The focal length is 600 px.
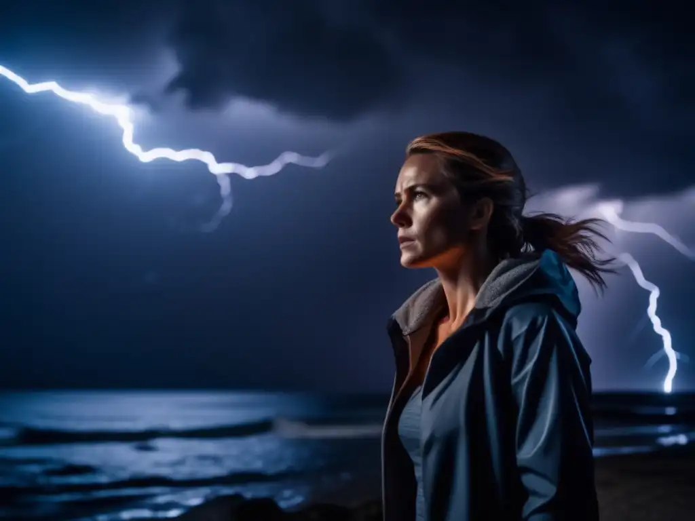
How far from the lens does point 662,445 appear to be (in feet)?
49.8

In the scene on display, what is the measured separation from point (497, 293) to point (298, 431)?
2555 centimetres

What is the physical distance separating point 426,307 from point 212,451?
16.9 metres

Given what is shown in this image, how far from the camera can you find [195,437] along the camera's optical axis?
22.2m

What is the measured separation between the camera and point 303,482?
11.2 meters

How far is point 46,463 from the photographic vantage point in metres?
14.8

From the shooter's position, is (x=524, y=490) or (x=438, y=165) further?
(x=438, y=165)

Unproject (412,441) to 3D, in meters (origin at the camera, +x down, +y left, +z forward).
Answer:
(0.49, -0.18, 1.60)

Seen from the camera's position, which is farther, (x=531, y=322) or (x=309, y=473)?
(x=309, y=473)

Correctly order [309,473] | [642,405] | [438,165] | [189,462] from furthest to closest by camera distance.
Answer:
[642,405] → [189,462] → [309,473] → [438,165]

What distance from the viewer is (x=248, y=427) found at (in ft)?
87.5

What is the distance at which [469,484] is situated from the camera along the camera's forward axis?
1.36 metres

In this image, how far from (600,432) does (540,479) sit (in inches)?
823

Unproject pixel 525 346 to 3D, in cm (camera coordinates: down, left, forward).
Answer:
(20, -40, 134)

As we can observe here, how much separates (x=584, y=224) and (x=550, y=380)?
613 mm

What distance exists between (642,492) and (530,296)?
7.57 metres

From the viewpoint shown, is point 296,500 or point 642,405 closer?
point 296,500

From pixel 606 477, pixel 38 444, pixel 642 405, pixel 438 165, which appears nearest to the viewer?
pixel 438 165

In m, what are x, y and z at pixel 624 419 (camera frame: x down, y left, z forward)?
(7.33, -12.77, 27.44)

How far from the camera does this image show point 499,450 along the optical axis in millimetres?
1365

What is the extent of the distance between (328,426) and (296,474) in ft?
53.5

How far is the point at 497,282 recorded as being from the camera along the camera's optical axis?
1.49 m

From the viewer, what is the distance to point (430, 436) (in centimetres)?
144
